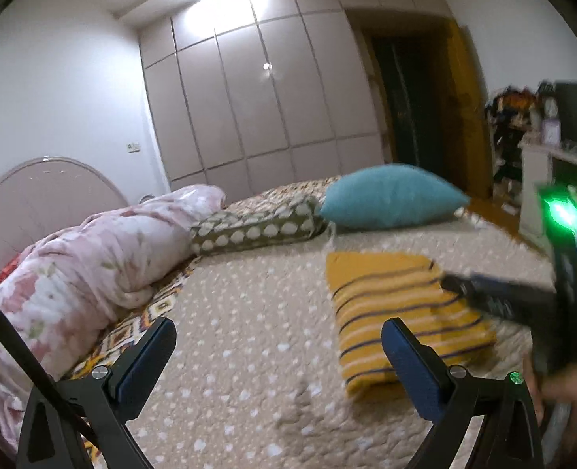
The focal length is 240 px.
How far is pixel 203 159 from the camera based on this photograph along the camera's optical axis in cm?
221.9

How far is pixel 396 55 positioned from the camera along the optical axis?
2.394 m

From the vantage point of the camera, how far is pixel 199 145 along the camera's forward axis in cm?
216.5

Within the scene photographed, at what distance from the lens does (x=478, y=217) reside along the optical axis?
58.2 centimetres

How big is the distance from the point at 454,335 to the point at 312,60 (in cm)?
234.8

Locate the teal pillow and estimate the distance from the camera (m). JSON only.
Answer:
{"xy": [390, 197], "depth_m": 0.592}

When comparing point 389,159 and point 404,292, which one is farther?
point 389,159

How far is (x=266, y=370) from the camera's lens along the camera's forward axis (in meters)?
0.304

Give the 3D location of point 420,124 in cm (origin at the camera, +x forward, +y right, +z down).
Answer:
(274.6, 181.8, -152.9)

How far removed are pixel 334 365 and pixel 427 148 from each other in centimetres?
344.8

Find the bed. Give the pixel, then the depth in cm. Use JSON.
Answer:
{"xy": [250, 363], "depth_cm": 32.1}

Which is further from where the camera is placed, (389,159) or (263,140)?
(389,159)

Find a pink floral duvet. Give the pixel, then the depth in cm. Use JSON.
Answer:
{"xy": [80, 276], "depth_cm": 39.4}

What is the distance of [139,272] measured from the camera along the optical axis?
21.46 inches

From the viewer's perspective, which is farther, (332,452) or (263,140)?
(263,140)

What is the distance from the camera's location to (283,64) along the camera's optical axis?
1843mm

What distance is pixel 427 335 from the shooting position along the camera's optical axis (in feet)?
0.804

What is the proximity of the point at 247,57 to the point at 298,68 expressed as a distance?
49.9 centimetres

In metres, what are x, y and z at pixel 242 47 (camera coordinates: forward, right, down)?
(1.774, -0.417, -1.792)

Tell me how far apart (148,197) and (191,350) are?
200.0cm
